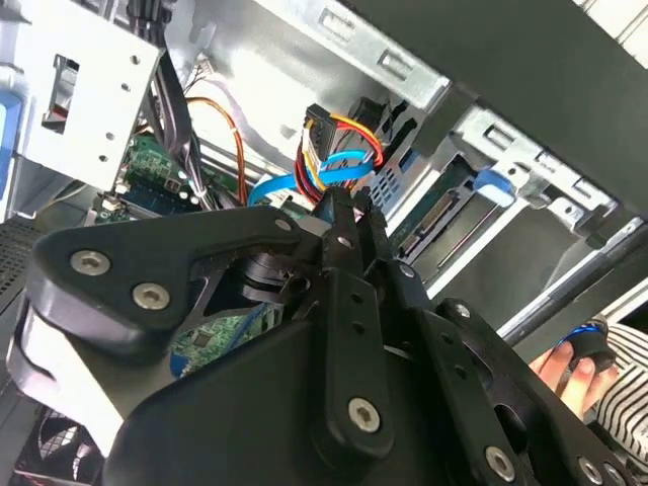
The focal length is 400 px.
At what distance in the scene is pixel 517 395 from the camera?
0.316 ft

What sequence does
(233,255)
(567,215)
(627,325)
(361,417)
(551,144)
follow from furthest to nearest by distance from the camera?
(627,325) → (567,215) → (551,144) → (233,255) → (361,417)

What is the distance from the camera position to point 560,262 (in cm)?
19.9

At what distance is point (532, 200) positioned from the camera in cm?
17.6

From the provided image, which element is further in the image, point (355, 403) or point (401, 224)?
point (401, 224)

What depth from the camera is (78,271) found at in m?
0.07

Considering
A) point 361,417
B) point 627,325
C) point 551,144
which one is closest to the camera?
point 361,417

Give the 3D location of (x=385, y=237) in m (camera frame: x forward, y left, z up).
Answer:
(0.143, -0.022, 0.001)

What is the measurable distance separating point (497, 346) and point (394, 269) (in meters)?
0.04

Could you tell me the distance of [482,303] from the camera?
0.26 meters

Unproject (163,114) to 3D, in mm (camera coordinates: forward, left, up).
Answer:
(179, 71, 56)

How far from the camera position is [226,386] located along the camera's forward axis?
0.06 m

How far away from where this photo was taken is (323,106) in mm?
300

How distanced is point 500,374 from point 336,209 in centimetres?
7.0

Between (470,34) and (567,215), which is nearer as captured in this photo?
(470,34)

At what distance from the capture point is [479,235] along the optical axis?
0.19m

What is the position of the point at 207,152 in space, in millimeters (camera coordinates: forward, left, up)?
(310, 89, 69)

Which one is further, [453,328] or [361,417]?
[453,328]

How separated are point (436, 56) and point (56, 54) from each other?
0.12 metres

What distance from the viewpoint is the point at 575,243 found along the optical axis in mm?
196

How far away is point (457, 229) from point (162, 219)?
13.7 cm

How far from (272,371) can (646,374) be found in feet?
2.83

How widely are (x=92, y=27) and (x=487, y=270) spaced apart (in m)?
0.24
